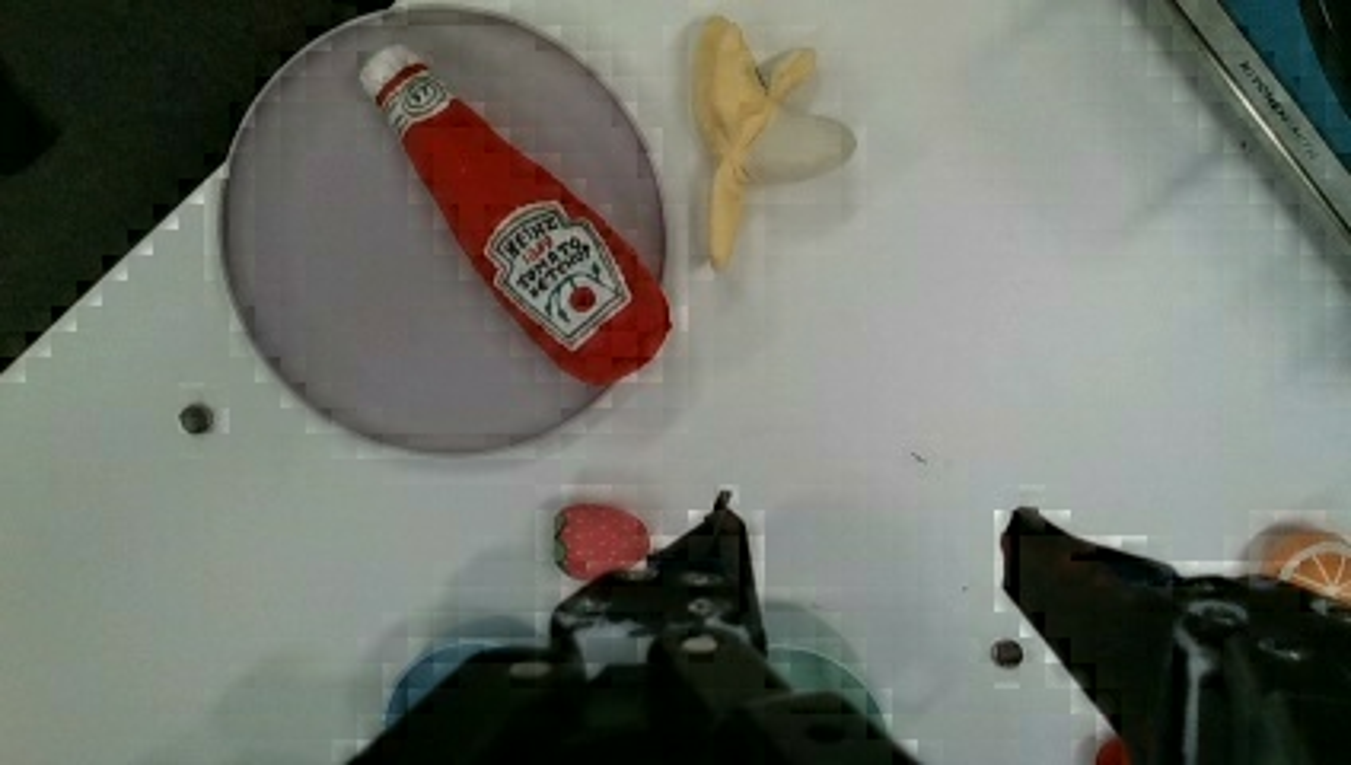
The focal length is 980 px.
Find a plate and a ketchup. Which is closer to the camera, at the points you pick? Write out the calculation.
Plate: at (320, 320), depth ≈ 55.8 cm
Ketchup: at (527, 266), depth ≈ 49.2 cm
Comparison: 49.2 < 55.8
Closer to the camera: ketchup
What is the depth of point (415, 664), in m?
0.563
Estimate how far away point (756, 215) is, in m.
0.581
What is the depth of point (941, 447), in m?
0.579
